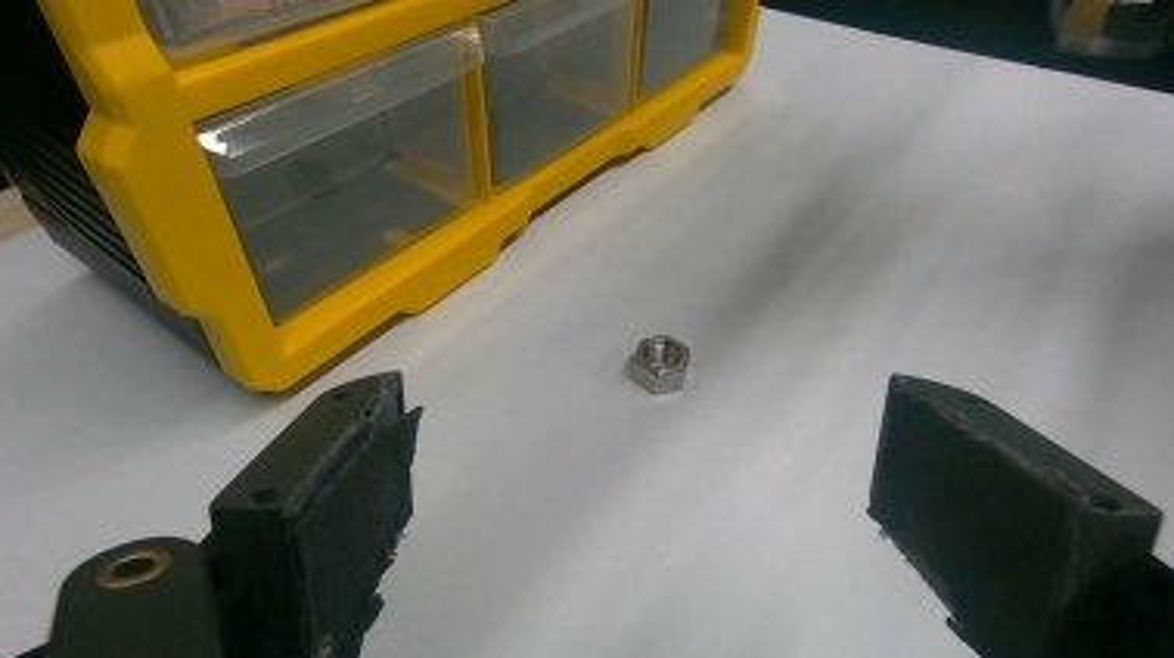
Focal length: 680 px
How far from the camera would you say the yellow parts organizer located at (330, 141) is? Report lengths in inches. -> 9.3 inches
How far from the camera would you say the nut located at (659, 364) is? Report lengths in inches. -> 10.6 inches
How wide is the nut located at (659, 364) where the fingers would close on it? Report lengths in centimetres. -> 2.2 centimetres
